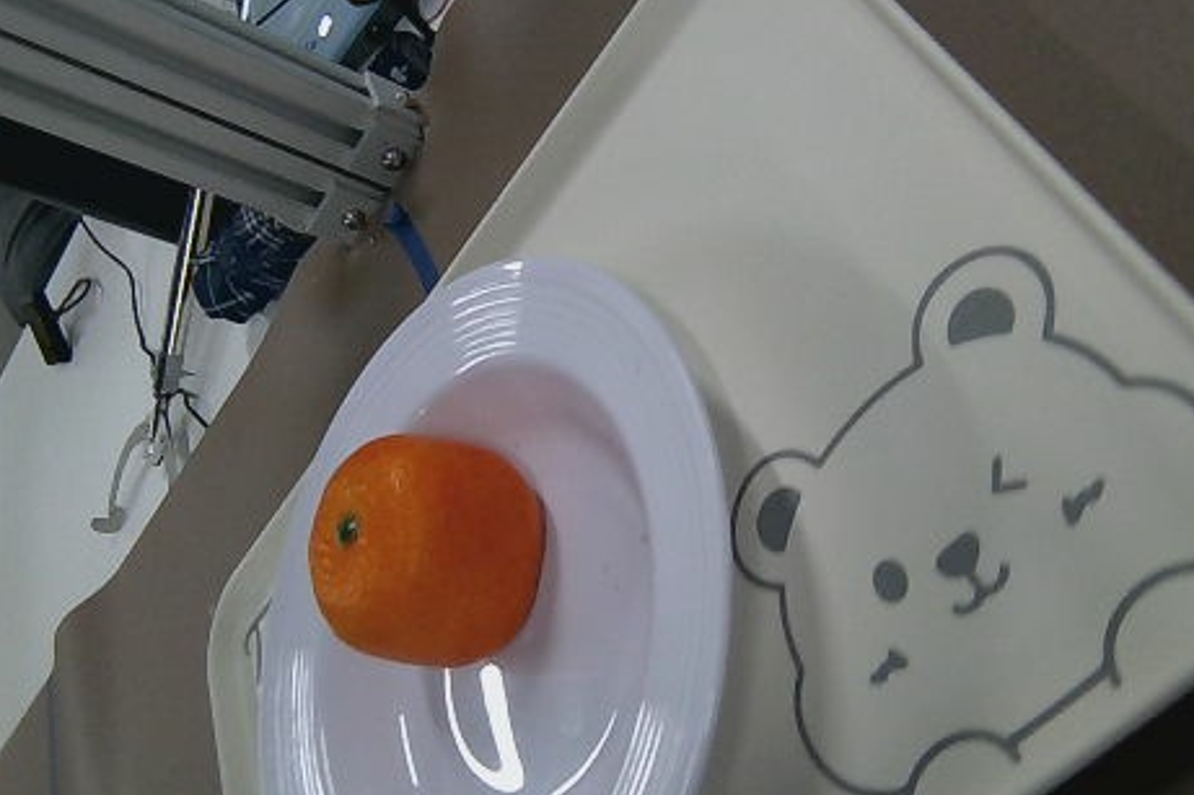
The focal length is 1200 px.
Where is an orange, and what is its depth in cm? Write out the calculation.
Pixel: (428, 532)
Opposite edges: (311, 531), (541, 569)
Apparent size = sqrt((541 - 311)**2 + (569 - 531)**2) = 233 px
True size ~ 7.0 cm
Distance = focal length * true size / apparent size = 1200 * 7.0 / 233 = 36.1 cm
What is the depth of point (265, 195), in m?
0.487
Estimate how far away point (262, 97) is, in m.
0.462
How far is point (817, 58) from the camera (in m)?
0.331
